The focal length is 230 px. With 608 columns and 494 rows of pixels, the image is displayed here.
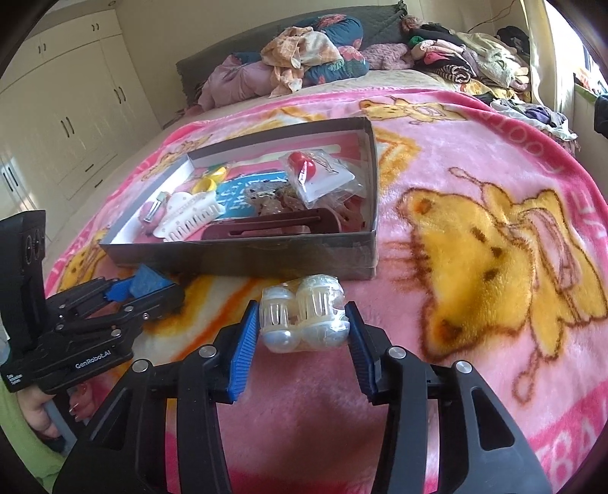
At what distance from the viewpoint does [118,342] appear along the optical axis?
93mm

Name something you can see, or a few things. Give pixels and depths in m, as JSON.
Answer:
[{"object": "pink cartoon blanket", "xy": [475, 228], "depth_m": 0.141}, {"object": "tray", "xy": [243, 262], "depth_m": 0.153}]

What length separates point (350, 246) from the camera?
0.399ft

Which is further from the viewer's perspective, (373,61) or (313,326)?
(373,61)

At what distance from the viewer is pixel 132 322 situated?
11.6 cm

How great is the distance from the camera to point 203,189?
269 millimetres

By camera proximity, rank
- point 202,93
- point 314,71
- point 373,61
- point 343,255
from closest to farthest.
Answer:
1. point 343,255
2. point 314,71
3. point 373,61
4. point 202,93

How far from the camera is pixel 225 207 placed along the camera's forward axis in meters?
0.238

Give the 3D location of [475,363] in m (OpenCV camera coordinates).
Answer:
(0.080, 0.052, 0.075)

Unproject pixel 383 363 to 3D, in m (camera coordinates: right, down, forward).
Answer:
(0.028, 0.040, 0.071)

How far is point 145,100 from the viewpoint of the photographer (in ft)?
6.442

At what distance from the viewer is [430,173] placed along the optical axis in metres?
0.200

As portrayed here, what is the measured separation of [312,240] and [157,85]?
3.114 m

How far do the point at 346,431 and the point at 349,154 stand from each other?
27.3 cm

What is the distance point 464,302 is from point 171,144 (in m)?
0.834

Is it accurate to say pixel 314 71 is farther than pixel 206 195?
Yes

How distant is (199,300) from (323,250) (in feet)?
0.351

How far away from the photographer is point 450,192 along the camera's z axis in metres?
0.176
